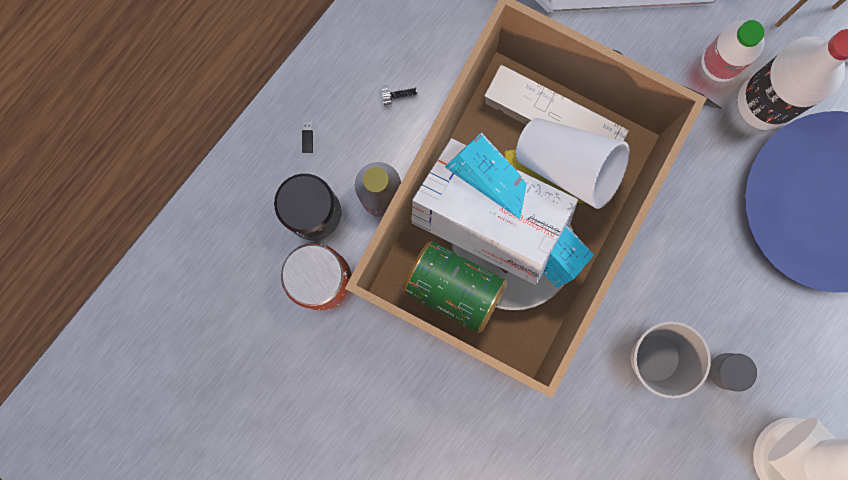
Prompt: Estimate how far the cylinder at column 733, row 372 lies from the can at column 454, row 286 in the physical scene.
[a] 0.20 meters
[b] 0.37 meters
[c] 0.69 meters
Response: b

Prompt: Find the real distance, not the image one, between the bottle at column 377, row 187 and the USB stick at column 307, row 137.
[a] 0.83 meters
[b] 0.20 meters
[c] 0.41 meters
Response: b

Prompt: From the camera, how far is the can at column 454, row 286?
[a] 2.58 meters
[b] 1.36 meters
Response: b

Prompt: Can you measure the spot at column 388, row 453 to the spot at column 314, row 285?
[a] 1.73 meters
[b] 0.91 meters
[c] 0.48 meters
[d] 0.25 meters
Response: d

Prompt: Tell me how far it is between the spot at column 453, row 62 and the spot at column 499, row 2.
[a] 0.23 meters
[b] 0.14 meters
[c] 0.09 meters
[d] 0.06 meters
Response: a

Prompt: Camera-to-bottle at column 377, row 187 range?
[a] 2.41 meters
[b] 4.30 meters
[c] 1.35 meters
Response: c

